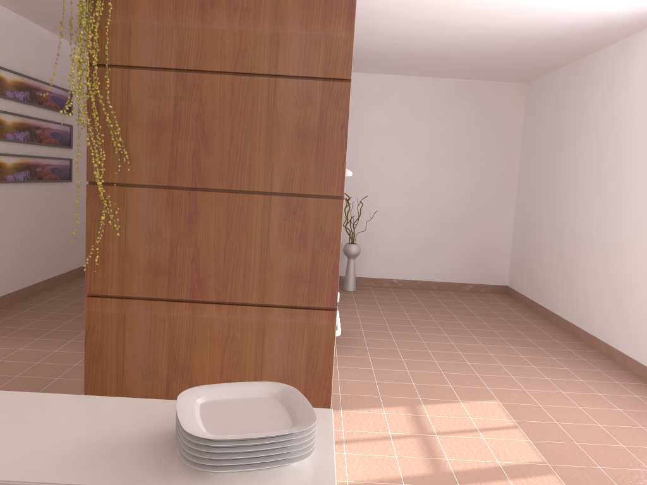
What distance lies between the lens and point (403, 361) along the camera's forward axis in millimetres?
3992

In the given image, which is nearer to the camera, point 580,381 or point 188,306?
point 188,306

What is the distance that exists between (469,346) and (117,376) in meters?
3.12

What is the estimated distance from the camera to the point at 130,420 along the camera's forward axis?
40.9 inches

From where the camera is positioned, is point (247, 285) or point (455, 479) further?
point (455, 479)

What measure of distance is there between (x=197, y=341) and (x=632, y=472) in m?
2.09

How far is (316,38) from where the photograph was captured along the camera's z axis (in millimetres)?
1896

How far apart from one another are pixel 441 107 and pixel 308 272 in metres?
5.07

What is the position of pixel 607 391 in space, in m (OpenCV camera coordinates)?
(1.84, 0.97, 3.62)

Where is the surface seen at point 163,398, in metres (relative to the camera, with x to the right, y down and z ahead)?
(-0.58, 0.57, 2.04)

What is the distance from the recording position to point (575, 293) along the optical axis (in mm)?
5001

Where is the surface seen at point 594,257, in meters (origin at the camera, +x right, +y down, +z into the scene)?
(2.28, 0.13, 4.70)

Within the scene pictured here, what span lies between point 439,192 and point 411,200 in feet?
1.14

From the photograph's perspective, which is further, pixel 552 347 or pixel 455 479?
pixel 552 347

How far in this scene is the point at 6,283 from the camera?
15.9 ft

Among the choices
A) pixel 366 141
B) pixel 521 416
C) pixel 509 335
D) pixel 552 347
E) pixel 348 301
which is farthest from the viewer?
pixel 366 141

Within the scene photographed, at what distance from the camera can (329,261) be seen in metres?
1.98

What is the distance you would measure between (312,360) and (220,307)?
0.38 metres

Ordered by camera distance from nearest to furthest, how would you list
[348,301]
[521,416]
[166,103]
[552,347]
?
[166,103], [521,416], [552,347], [348,301]

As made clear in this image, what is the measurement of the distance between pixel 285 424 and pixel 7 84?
483 cm

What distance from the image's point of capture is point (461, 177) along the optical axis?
21.8 feet

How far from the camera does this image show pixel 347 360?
3.95 m

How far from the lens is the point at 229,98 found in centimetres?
192
